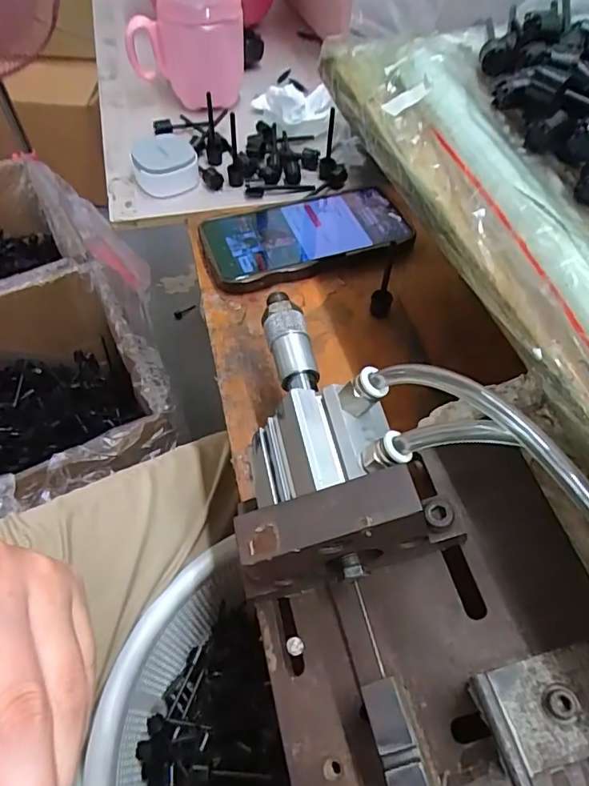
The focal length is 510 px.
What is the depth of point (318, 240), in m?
0.409
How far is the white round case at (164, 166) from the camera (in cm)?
46.1
